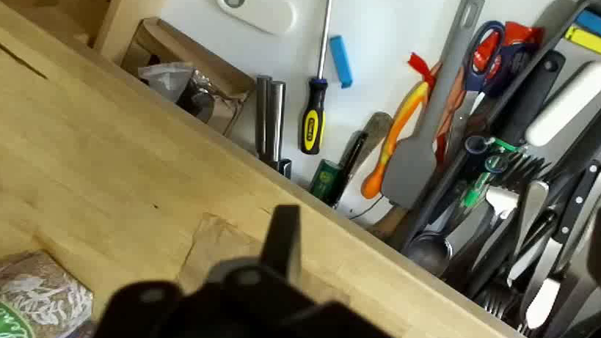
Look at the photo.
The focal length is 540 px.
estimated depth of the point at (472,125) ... 60.3 cm
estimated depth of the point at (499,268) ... 64.6 cm
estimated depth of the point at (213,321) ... 11.3 cm
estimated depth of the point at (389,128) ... 64.2 cm
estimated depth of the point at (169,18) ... 69.0 cm
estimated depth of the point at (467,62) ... 58.3 cm
